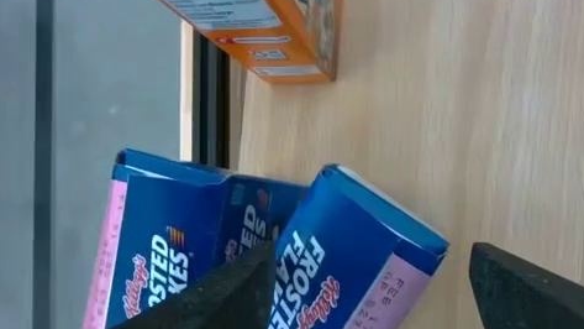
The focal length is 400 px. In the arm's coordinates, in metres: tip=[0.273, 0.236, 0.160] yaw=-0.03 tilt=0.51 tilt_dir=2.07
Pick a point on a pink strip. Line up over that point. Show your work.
Pink strip: pixel (401, 282)
Spot straight below the gripper: (375, 259)
Gap right in the picture ≈ 0.008 m
Gap up in the picture ≈ -0.005 m
Picture right, in the arm's axes = (cos(yaw), sin(yaw)) = (cos(-0.03), sin(-0.03)) = (1.000, -0.030)
Picture up, in the arm's axes = (-sin(yaw), cos(yaw)) = (0.030, 1.000)
Move = gap right · picture right + gap up · picture up = 0.008 · (1.000, -0.030) + (-0.005) · (0.030, 1.000) = (0.008, -0.005) m
New position = tip + move = (0.273, 0.236) + (0.008, -0.005) = (0.281, 0.231) m
Length of the move = √(0.008² + (-0.005)²) = 0.009 m
Lined up to begin with (within 0.02 m)? 0.009 < 0.02, so yes
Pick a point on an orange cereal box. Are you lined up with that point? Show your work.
Orange cereal box: pixel (264, 6)
Spot straight below the gripper: (375, 259)
Gap right in the picture ≈ -0.043 m
Gap up in the picture ≈ 0.088 m
Picture right, in the arm's axes = (cos(yaw), sin(yaw)) = (cos(-0.03), sin(-0.03)) = (1.000, -0.030)
Picture up, in the arm's axes = (-sin(yaw), cos(yaw)) = (0.030, 1.000)
Move = gap right · picture right + gap up · picture up = -0.043 · (1.000, -0.030) + 0.088 · (0.030, 1.000) = (-0.040, 0.089) m
New position = tip + move = (0.273, 0.236) + (-0.040, 0.089) = (0.233, 0.325) m
Length of the move = √((-0.040)² + 0.089²) = 0.098 m
Lined up (within 0.02 m)? 0.098 ≥ 0.02, so no
